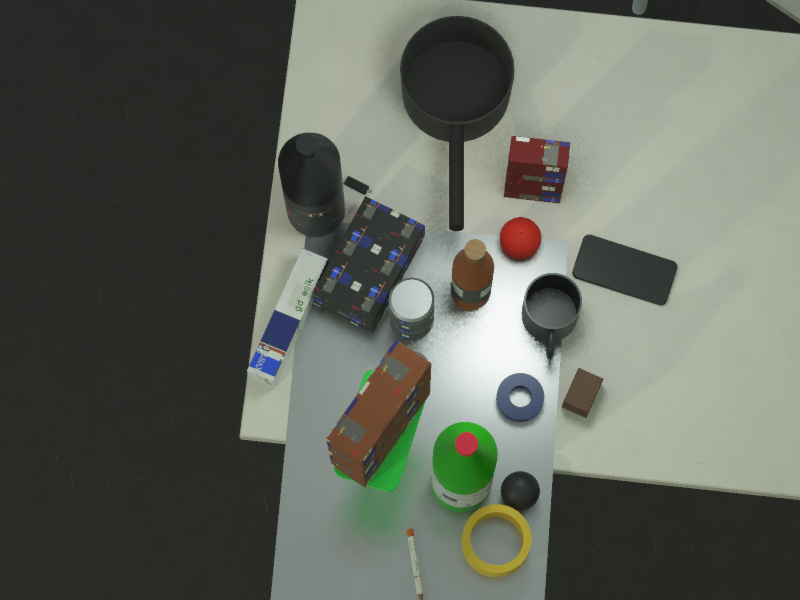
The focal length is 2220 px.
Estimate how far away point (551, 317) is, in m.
3.29
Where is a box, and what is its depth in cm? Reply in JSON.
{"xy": [368, 264], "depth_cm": 325.3}
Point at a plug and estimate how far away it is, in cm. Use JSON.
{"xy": [357, 185], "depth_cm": 334.1}
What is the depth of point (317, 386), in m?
3.27
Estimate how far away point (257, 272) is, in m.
4.28
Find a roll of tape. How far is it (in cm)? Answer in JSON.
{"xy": [520, 383], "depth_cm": 325.2}
